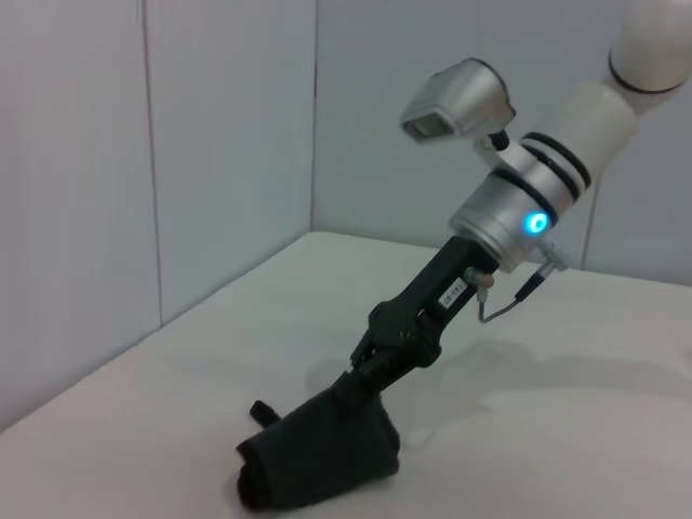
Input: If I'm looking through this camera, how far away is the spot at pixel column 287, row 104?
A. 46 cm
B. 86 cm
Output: B.
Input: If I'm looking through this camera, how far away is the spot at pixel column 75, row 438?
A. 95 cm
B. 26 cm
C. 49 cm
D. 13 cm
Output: C.
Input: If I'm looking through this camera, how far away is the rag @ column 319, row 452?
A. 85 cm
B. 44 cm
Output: B.
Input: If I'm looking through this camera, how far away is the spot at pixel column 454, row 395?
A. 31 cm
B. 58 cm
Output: B.
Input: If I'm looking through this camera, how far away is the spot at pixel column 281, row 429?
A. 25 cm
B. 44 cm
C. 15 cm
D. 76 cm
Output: B.
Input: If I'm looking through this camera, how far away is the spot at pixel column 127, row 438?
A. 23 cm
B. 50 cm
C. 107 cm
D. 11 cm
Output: B.
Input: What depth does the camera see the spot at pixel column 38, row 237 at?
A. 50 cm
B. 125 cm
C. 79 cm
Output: A.
